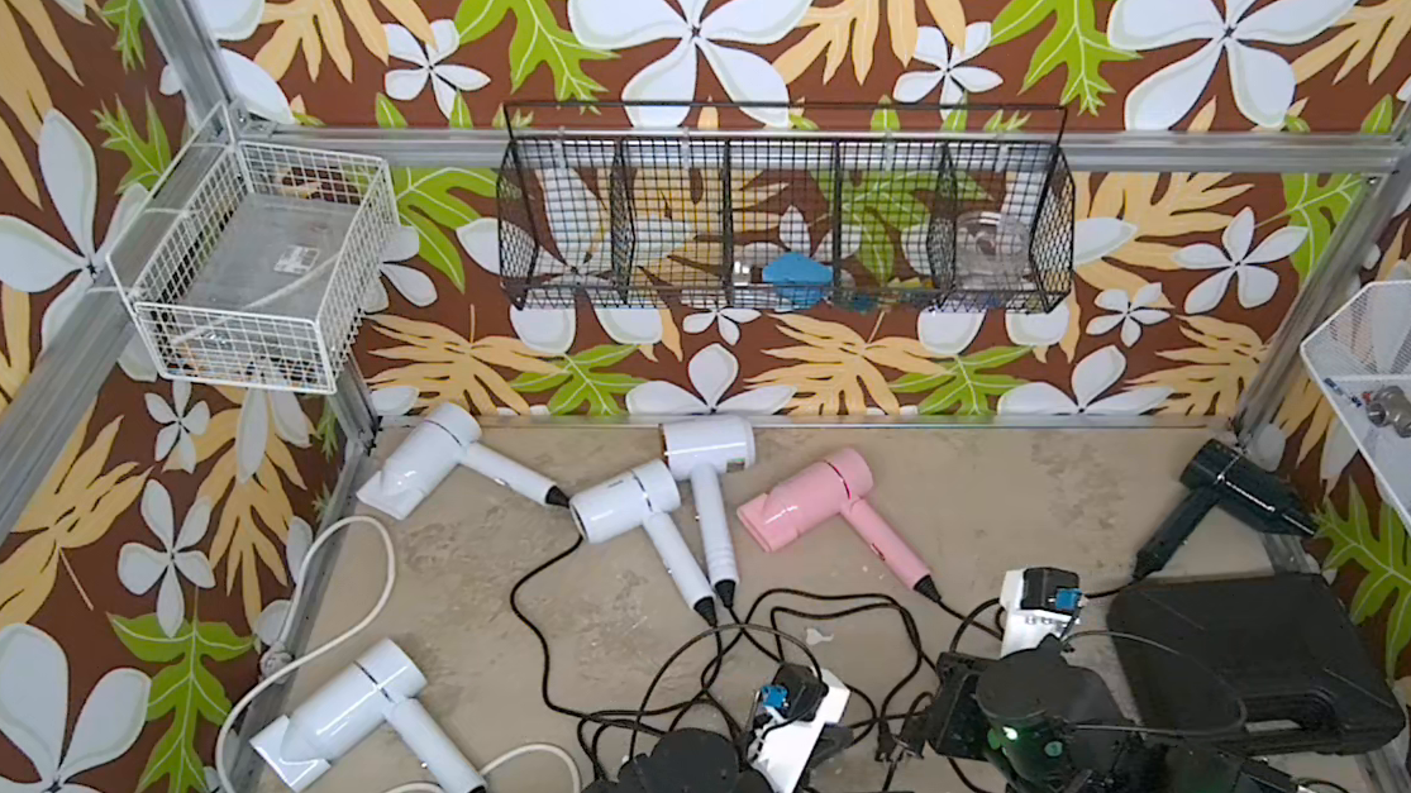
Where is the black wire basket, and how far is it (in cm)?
(875, 209), 99.5 cm
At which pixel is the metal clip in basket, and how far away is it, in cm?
(1390, 405), 87.4 cm
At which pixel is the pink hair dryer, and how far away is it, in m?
(832, 488), 1.094 m
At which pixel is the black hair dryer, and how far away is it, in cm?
(1220, 472), 111.0 cm
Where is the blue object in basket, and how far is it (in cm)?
(804, 280), 96.0 cm
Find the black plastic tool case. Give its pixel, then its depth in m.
(1247, 668), 0.931 m
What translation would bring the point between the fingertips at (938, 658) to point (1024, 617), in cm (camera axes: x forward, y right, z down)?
-9.2, 4.3, -4.3
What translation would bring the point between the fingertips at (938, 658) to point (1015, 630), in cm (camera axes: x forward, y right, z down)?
-9.9, 3.5, -3.5
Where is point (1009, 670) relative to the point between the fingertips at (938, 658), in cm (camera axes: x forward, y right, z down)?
-19.1, 0.6, -2.2
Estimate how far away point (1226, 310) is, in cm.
112.1
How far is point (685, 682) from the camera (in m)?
0.991
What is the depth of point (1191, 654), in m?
0.963
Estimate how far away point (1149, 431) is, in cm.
125.2
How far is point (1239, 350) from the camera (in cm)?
118.9
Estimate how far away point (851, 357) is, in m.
1.189
